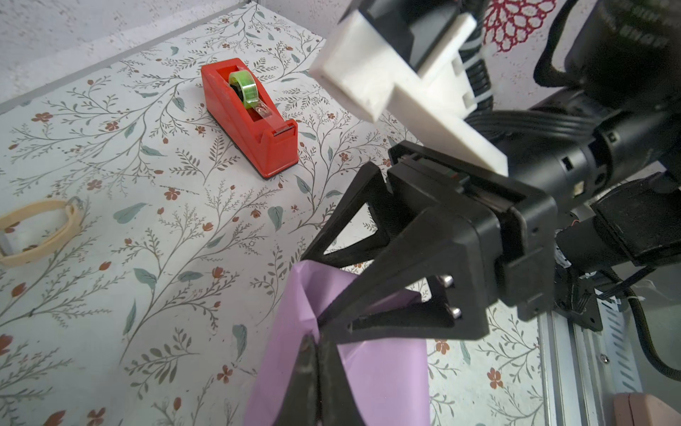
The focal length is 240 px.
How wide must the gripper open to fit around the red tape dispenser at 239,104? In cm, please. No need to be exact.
7 cm or so.
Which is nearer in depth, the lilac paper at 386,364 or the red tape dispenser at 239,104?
The lilac paper is nearer.
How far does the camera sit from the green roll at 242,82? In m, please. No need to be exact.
It's about 0.30 m away.
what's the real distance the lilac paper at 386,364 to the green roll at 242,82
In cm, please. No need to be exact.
Around 31 cm, point to point.
